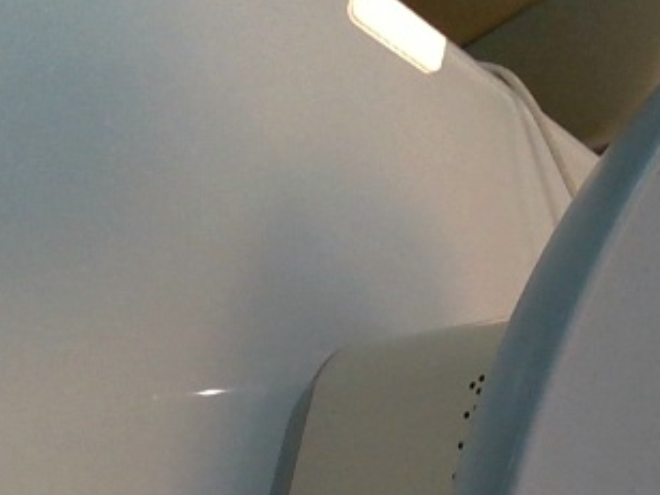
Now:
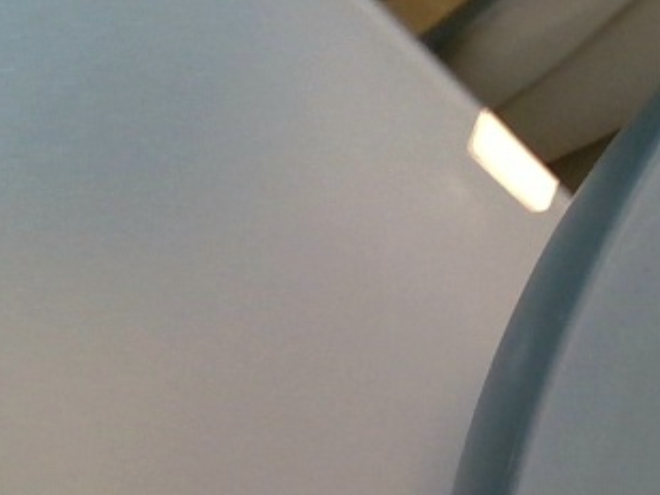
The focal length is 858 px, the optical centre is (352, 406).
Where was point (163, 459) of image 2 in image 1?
out of view
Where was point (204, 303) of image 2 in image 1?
out of view
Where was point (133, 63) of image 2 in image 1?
out of view
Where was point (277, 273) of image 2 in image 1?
out of view
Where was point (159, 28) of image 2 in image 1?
out of view
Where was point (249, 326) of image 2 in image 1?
out of view
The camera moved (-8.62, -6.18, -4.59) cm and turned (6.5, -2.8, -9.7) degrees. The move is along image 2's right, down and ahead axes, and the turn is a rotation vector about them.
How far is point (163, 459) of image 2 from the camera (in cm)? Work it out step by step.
Same point in image 1: out of view, so can't triangulate
Depth ≈ 40.5 cm
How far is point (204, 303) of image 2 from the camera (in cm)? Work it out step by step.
Same point in image 1: out of view, so can't triangulate
Depth ≈ 42.7 cm
